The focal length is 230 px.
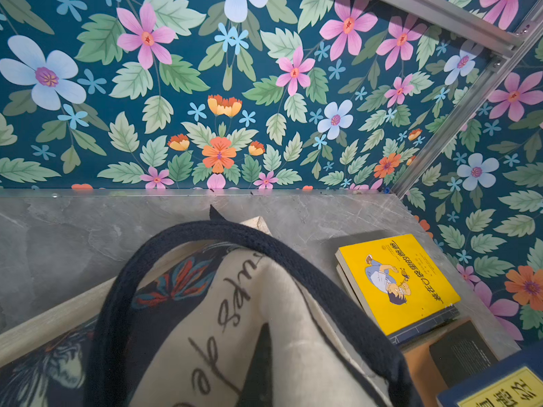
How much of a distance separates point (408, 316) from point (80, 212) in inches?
22.65

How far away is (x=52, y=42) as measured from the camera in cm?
30.5

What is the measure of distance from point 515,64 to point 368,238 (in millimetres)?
468

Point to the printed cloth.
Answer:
[231,317]

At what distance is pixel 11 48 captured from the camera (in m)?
0.30

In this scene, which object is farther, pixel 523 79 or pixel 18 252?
pixel 523 79

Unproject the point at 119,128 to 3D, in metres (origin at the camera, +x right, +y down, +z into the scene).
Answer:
(-0.256, -0.120, 0.396)

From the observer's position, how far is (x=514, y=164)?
1.590 feet

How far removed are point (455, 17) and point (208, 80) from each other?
43.4 cm

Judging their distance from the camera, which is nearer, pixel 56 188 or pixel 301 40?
pixel 301 40

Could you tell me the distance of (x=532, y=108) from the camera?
1.491ft

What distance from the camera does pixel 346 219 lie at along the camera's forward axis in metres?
0.58

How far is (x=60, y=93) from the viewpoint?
342mm

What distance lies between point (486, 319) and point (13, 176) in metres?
0.95

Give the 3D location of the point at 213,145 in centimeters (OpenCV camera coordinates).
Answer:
(-11.6, -10.9, 46.6)

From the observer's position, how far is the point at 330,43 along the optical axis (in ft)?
1.29

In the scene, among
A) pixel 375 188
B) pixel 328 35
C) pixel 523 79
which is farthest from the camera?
pixel 375 188

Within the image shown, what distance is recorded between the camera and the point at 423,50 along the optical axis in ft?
1.45
